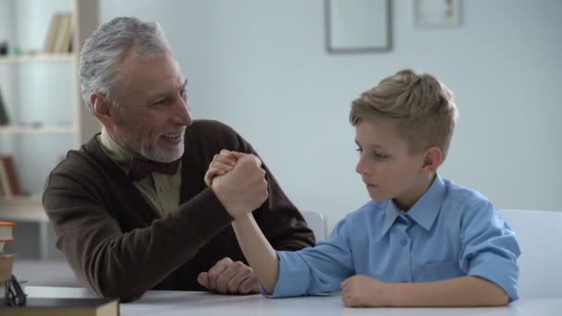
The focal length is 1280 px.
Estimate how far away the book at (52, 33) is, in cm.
528.1
